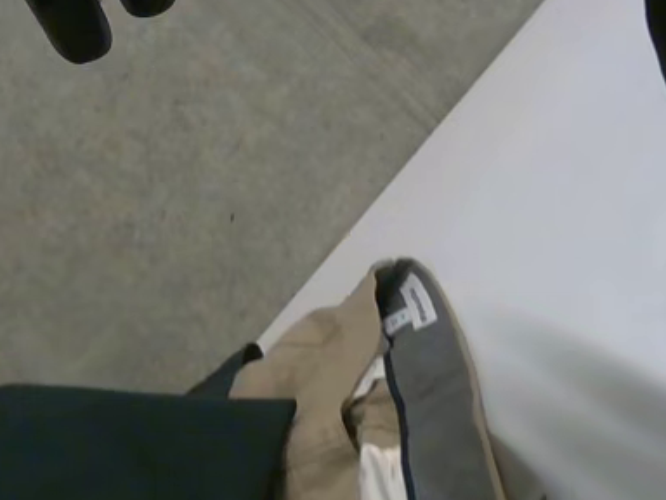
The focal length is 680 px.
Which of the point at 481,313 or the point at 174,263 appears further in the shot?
the point at 174,263

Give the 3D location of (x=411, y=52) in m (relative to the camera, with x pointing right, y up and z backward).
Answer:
(0.081, 0.202, -0.688)

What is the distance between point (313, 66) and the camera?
666mm

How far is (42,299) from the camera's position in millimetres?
644

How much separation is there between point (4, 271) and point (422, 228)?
1.259 ft

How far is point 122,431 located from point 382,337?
0.517 ft

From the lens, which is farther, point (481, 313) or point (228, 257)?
point (228, 257)

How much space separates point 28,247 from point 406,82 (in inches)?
15.70

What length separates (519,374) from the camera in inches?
13.18

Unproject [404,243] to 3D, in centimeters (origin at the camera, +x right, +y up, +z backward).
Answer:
(5.9, 0.5, -55.7)

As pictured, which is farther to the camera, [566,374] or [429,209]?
[429,209]

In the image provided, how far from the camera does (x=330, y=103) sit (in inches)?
26.65

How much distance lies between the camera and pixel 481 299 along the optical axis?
406 millimetres

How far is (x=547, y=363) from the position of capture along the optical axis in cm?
32.4

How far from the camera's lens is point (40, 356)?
653mm

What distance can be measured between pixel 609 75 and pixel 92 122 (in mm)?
445

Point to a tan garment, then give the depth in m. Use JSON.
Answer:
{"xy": [323, 469], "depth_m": 0.362}

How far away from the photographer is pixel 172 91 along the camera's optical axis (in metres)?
0.638
